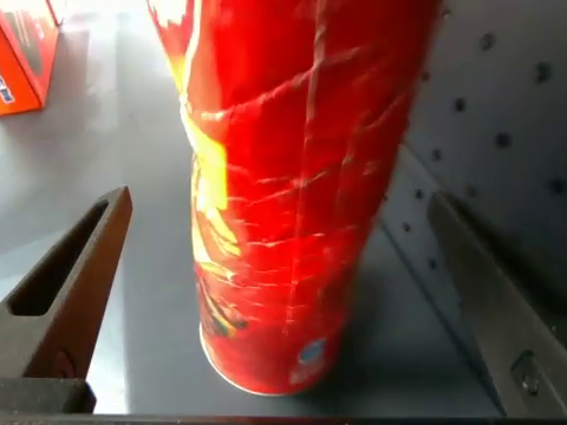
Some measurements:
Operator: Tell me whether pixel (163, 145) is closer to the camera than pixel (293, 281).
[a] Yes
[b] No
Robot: b
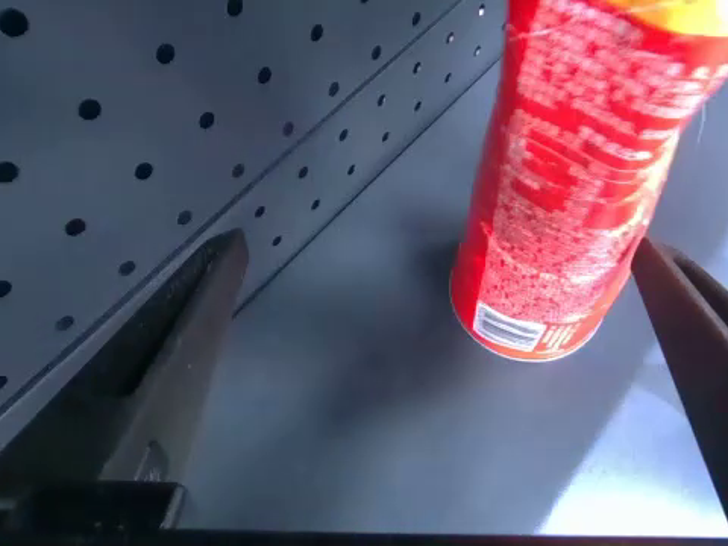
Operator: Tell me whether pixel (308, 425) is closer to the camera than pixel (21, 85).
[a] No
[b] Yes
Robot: a
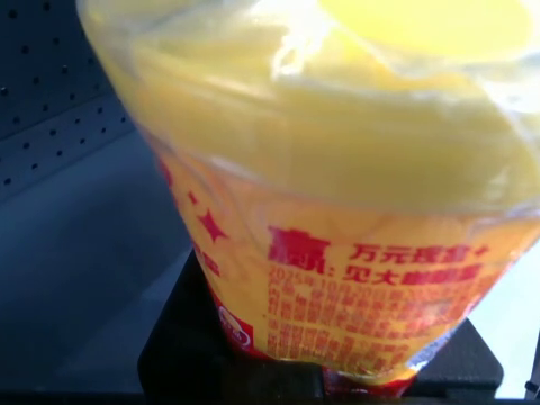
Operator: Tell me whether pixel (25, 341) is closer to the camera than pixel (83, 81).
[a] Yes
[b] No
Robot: a
